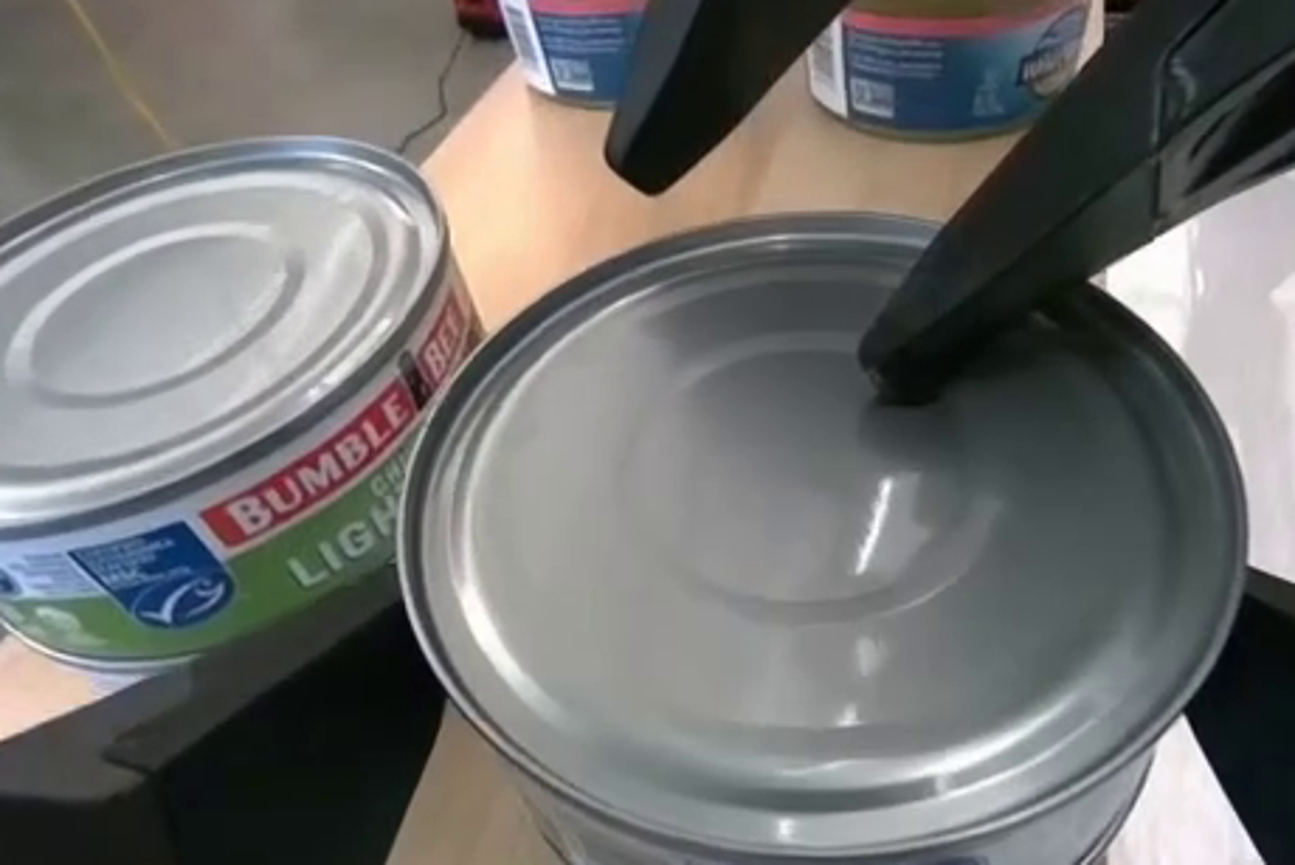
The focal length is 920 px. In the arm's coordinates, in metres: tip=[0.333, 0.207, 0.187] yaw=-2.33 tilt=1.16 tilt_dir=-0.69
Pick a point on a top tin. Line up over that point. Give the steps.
Top tin: pixel (823, 519)
Where the gripper would land: (813, 585)
Offset right in the picture ≈ 0.003 m
Offset up in the picture ≈ -0.003 m
Picture right, in the arm's axes = (cos(yaw), sin(yaw)) = (cos(-2.33), sin(-2.33)) = (-0.688, -0.725)
Picture up, in the arm's axes = (-sin(yaw), cos(yaw)) = (0.725, -0.688)
Move = offset right × picture right + offset up × picture up = 0.003 × (-0.688, -0.725) + (-0.003) × (0.725, -0.688) = (-0.004, 0.000) m
Target = tip + move = (0.333, 0.207) + (-0.004, 0.000) = (0.329, 0.207) m
Length of the move = √((-0.004)² + 0.000²) = 0.004 m
Lined up before the move (within 0.02 m)? 0.004 < 0.02, so yes
